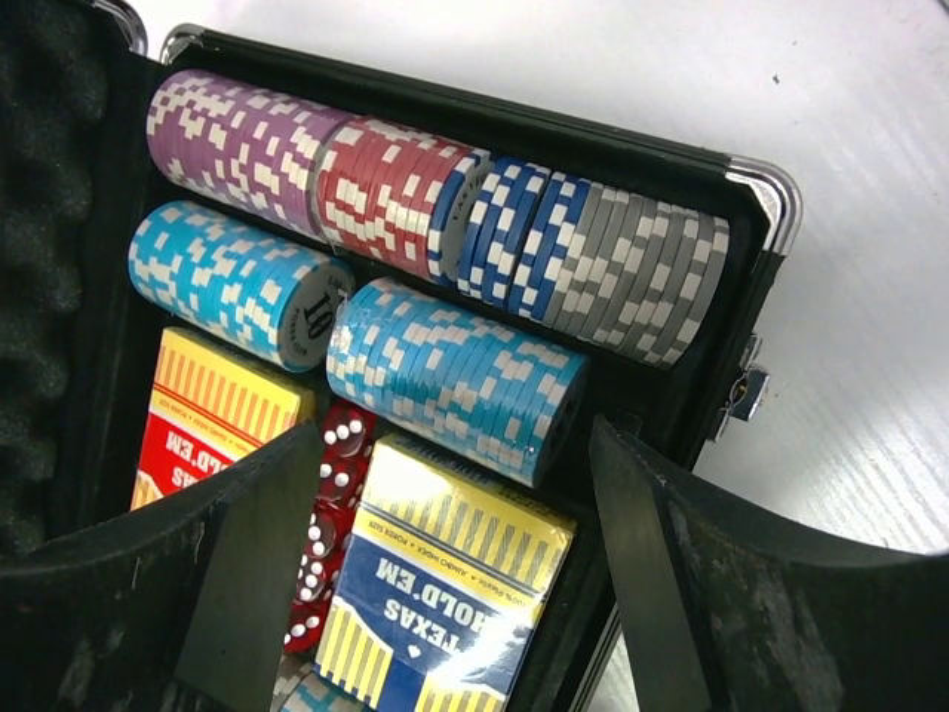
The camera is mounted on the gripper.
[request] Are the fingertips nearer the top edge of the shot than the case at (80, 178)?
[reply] no
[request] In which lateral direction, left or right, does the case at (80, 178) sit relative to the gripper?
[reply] left
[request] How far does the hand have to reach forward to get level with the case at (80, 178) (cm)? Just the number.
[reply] 9.6
